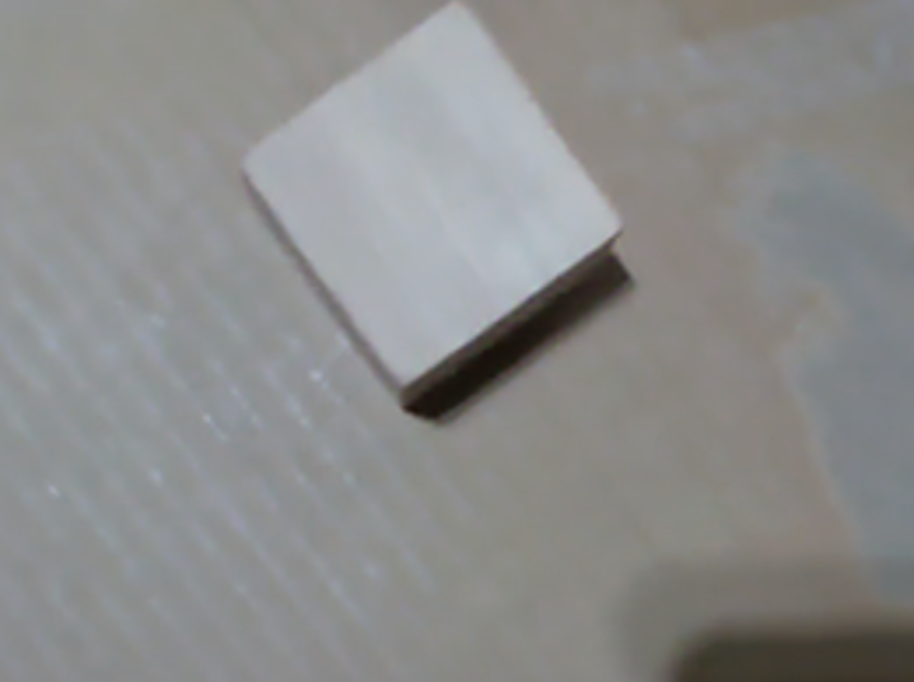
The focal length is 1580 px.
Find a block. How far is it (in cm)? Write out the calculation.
Location: (428, 194)
Endpoints: (347, 82), (520, 320)
Apparent span = sqrt((520 - 347)^2 + (320 - 82)^2) = 294 px
Physical span ≈ 5.1 cm
Distance = focal length * physical span / apparent span = 1580 * 5.1 / 294 = 27.4 cm
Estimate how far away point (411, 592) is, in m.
0.325
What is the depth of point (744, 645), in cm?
32.5
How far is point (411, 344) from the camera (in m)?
0.275
